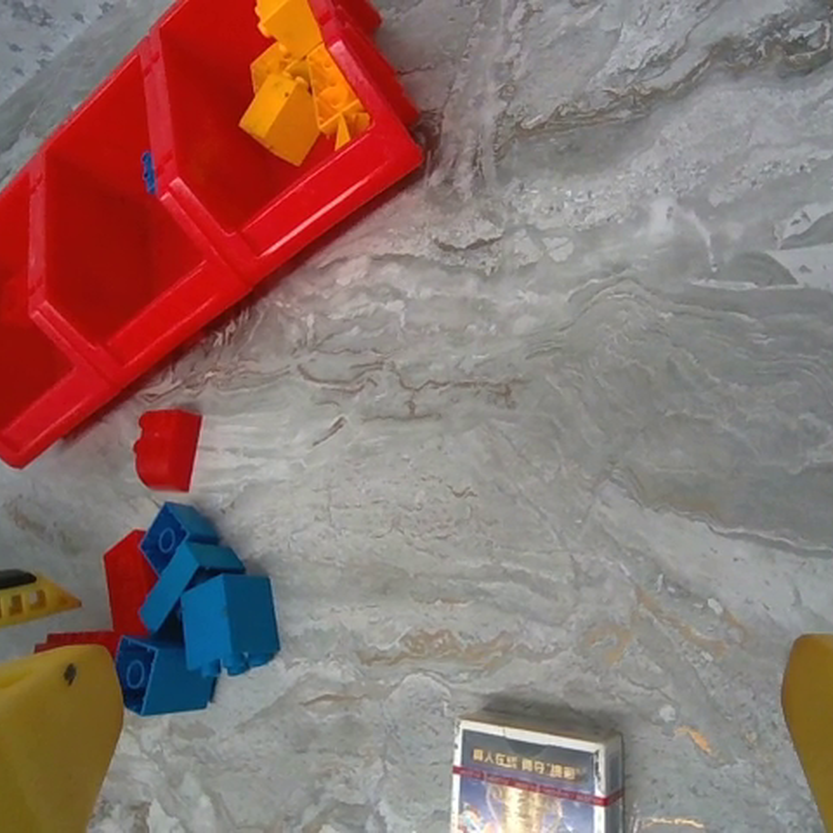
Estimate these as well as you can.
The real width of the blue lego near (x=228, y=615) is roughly four centimetres.
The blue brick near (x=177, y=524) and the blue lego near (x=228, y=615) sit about seven centimetres from each other.
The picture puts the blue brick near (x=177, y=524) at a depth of thirty-seven centimetres.
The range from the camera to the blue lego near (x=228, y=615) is thirty-two centimetres.
